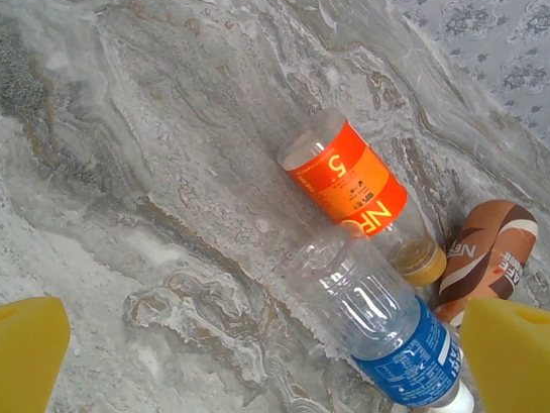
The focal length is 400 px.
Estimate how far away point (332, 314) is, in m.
0.247
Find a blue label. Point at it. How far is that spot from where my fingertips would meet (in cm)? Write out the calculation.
Where the fingertips would meet: pixel (263, 320), depth ≈ 9.3 cm
Blue label: pixel (420, 372), depth ≈ 24.8 cm
Forward = object depth - fingertip depth = 24.8 - 9.3 = 15.5 cm
Right of the fingertips ≈ 10.1 cm
Down from the fingertips ≈ 9.2 cm
Total distance = √(forward² + right² + down²) = √(15.5² + 10.1² + 9.2²) = 20.7 cm
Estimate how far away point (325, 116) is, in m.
0.299
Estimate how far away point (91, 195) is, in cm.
24.0
